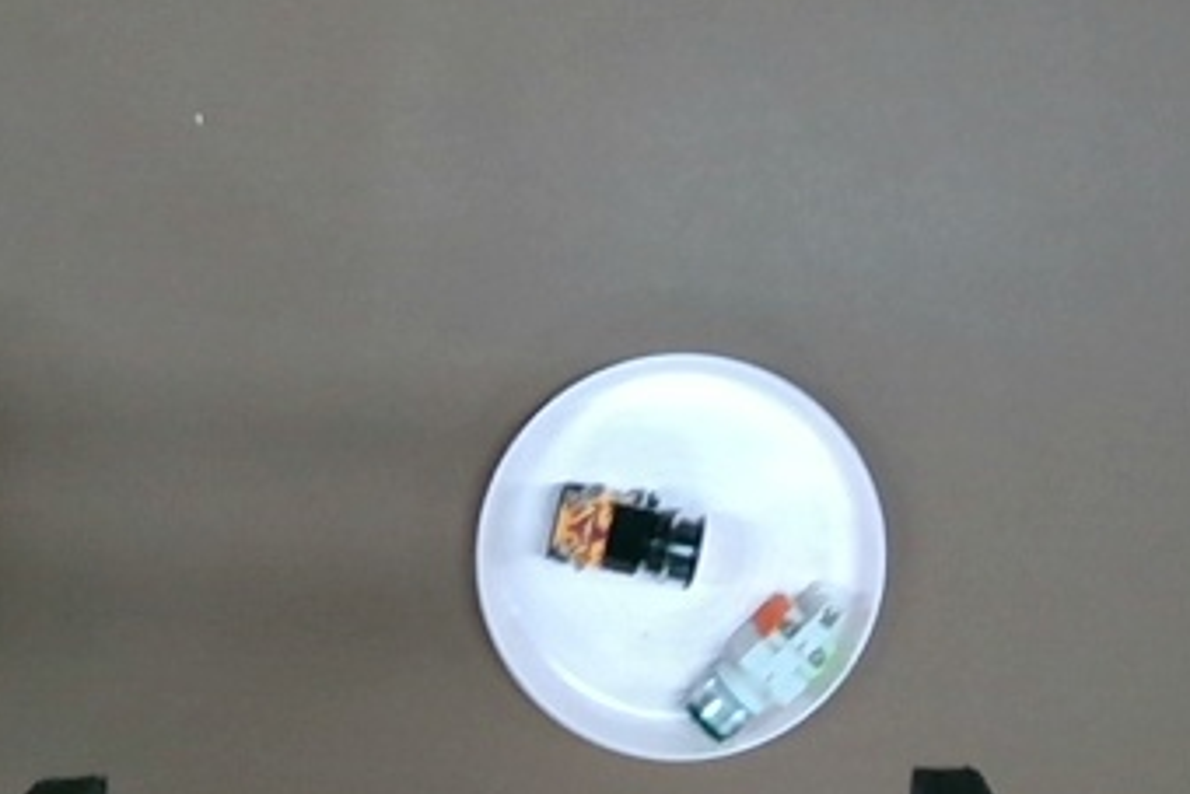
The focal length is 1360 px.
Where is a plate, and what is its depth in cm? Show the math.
Location: (705, 431)
Edges: (477, 557), (883, 557)
Apparent size = 883 − 477 = 406 px
True size ≈ 18.5 cm
Distance from the camera = focal length × true size ÷ apparent size = 1360 × 18.5 ÷ 406 = 62.0 cm
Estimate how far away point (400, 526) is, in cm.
62.9
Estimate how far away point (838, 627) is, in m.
0.612
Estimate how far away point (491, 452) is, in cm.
62.9
